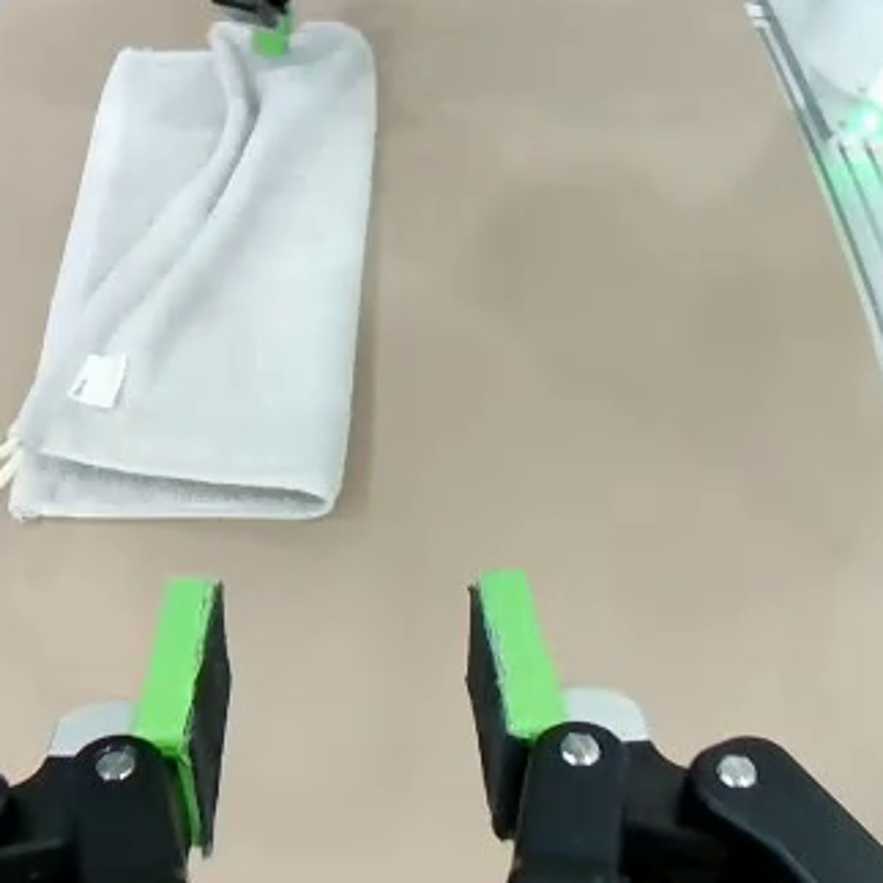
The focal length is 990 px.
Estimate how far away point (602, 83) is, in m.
0.649
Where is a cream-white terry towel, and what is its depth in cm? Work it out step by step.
Position in the image: (217, 282)
Edges: (65, 259), (361, 287)
Apparent size = sqrt((361 - 65)**2 + (287 - 259)**2) = 297 px
Actual size ~ 17.4 cm
Depth = focal length * actual size / apparent size = 990 * 17.4 / 297 = 58.0 cm
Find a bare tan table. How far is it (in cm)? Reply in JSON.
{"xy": [624, 378], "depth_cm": 51.0}
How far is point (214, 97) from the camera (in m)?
0.644
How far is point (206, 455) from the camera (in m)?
0.487
